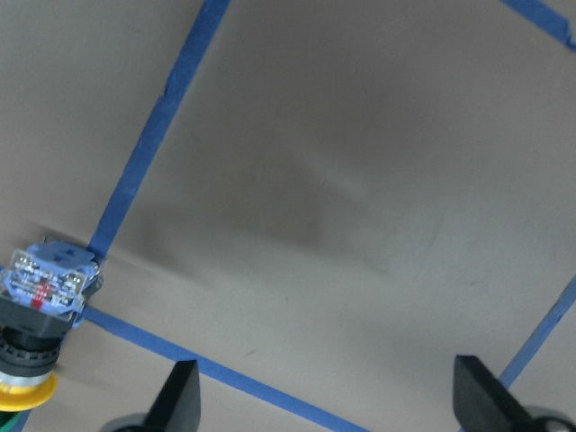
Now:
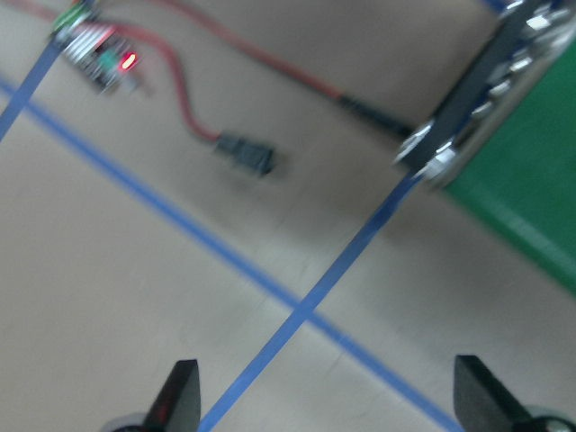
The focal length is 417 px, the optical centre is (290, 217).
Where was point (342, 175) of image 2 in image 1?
out of view
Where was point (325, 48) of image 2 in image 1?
out of view
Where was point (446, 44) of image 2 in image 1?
out of view
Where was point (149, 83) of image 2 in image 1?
out of view
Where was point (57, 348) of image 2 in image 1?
out of view
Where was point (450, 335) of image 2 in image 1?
out of view
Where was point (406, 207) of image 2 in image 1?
out of view
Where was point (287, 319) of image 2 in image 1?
out of view
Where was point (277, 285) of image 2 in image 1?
out of view
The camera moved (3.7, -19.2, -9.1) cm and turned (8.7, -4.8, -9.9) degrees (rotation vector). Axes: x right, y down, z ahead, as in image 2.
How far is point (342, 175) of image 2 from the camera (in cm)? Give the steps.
Same point in image 1: out of view, so can't triangulate
Depth ≈ 27.6 cm
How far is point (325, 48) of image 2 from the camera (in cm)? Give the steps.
Same point in image 1: out of view, so can't triangulate
Depth ≈ 26.9 cm
